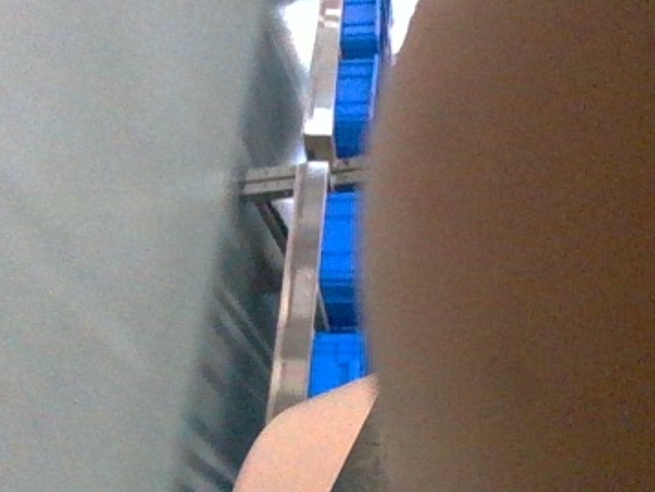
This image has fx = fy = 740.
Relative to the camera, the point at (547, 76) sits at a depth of 49mm.
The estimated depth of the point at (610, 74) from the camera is 46mm.
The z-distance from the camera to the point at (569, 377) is 48mm.
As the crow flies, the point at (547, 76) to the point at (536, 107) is 2mm.
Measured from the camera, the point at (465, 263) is 53mm away.
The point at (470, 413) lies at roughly 55mm from the camera.
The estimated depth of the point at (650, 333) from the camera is 45mm.
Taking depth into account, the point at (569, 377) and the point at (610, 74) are 20mm apart.
